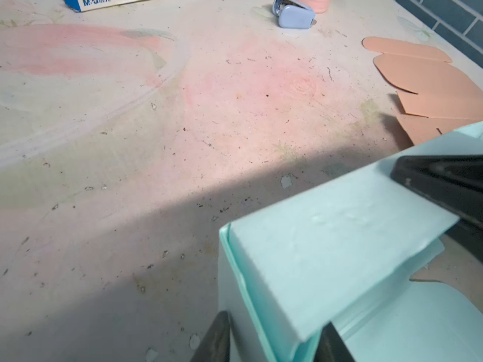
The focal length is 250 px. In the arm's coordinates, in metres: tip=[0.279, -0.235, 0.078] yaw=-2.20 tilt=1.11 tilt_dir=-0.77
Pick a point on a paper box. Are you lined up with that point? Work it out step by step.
Paper box: pixel (326, 242)
Where the gripper would land if lowered straight down: (266, 321)
Offset right in the picture ≈ 0.010 m
Offset up in the picture ≈ 0.016 m
Picture right, in the arm's axes = (cos(yaw), sin(yaw)) = (cos(-2.20), sin(-2.20)) = (-0.589, -0.808)
Picture up, in the arm's axes = (-sin(yaw), cos(yaw)) = (0.808, -0.589)
Move = offset right × picture right + offset up × picture up = 0.010 × (-0.589, -0.808) + 0.016 × (0.808, -0.589) = (0.007, -0.018) m
Goal = tip + move = (0.279, -0.235) + (0.007, -0.018) = (0.286, -0.253) m
Distance to move = √(0.007² + (-0.018)²) = 0.019 m
Lined up (within 0.02 m)? 0.019 < 0.02, so yes
